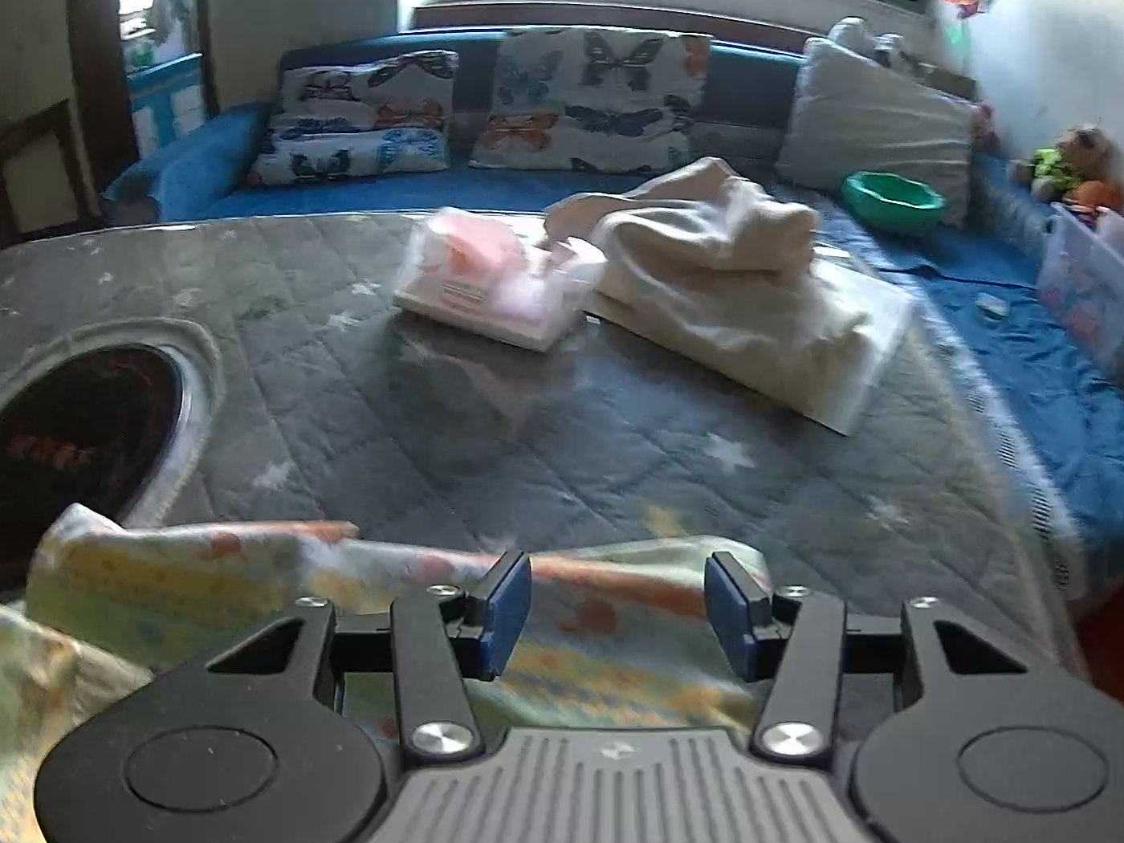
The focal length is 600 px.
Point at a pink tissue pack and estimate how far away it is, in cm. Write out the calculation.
Position in the image: (497, 281)
Edges: (480, 335), (518, 218)
Size in the image = √((518 - 480)² + (335 - 218)²) = 123 px
True size ≈ 7.5 cm
Distance from the camera = focal length × true size / size in the image = 600 × 7.5 / 123 = 36.6 cm
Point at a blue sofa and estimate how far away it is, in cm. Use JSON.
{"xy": [1059, 377], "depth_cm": 94.1}
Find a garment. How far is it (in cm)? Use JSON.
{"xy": [216, 564], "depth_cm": 19.8}
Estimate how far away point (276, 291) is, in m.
0.403
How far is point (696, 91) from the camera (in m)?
1.522
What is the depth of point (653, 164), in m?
1.565
